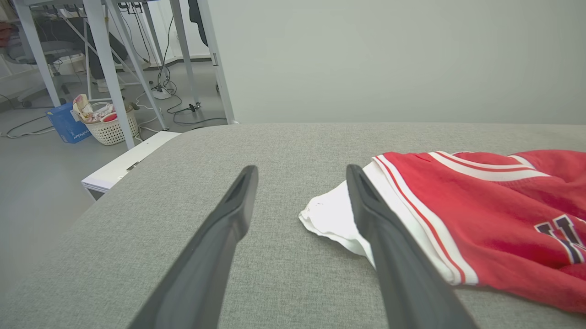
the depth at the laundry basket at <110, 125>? The depth of the laundry basket at <110, 125> is 113.4 centimetres.
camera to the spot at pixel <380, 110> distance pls The distance between the lens and the spot at pixel <380, 110> is 63.8 centimetres.
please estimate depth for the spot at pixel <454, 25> Seen from the camera, the spot at pixel <454, 25> lies at a depth of 49.2 centimetres.
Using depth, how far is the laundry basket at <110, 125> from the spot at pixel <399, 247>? The straight-line distance between the laundry basket at <110, 125> and the spot at pixel <399, 247> is 146.0 centimetres.
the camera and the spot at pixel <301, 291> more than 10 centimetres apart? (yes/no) Yes
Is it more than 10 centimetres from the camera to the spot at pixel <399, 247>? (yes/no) No
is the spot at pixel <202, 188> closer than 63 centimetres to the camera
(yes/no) Yes
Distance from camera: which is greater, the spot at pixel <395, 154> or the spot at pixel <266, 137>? Out of the spot at pixel <395, 154> and the spot at pixel <266, 137>, the one further from the camera is the spot at pixel <266, 137>.
